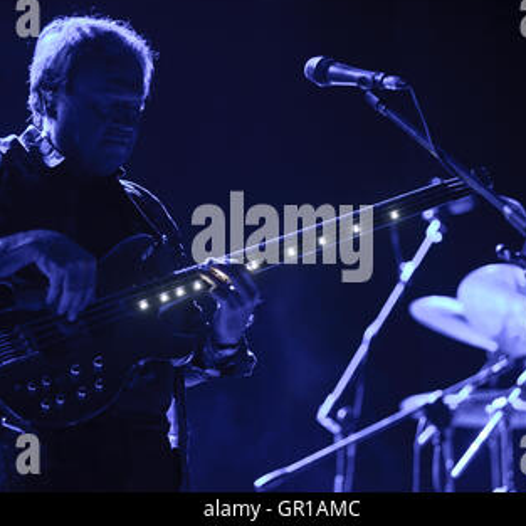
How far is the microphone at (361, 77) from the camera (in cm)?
468.7
